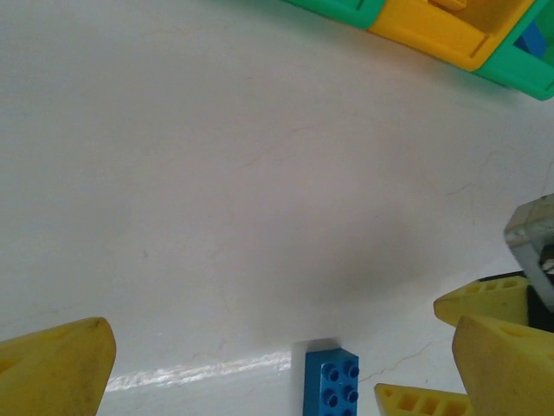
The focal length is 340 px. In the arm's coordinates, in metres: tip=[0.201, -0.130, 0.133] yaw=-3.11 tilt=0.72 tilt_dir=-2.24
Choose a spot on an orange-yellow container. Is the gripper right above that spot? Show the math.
Orange-yellow container: at (460, 32)
Where the gripper would land: (182, 283)
Offset right in the picture ≈ 0.196 m
Offset up in the picture ≈ 0.180 m
Picture right, in the arm's axes = (cos(yaw), sin(yaw)) = (cos(-3.11), sin(-3.11)) = (-1.000, -0.032)
Picture up, in the arm's axes = (-sin(yaw), cos(yaw)) = (0.032, -1.000)
Move = offset right · picture right + offset up · picture up = 0.196 · (-1.000, -0.032) + 0.180 · (0.032, -1.000) = (-0.190, -0.186) m
Goal = tip + move = (0.201, -0.130) + (-0.190, -0.186) = (0.011, -0.316) m
Length of the move = √((-0.190)² + (-0.186)²) = 0.266 m
Lined up (within 0.02 m)? 0.266 ≥ 0.02, so no
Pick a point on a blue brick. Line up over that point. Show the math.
Blue brick: at (331, 373)
Where the gripper would land: (182, 283)
Offset right in the picture ≈ 0.091 m
Offset up in the picture ≈ -0.062 m
Picture right, in the arm's axes = (cos(yaw), sin(yaw)) = (cos(-3.11), sin(-3.11)) = (-1.000, -0.032)
Picture up, in the arm's axes = (-sin(yaw), cos(yaw)) = (0.032, -1.000)
Move = offset right · picture right + offset up · picture up = 0.091 · (-1.000, -0.032) + (-0.062) · (0.032, -1.000) = (-0.093, 0.059) m
Goal = tip + move = (0.201, -0.130) + (-0.093, 0.059) = (0.108, -0.071) m
Length of the move = √((-0.093)² + 0.059²) = 0.110 m
Lined up already (within 0.02 m)? 0.110 ≥ 0.02, so no
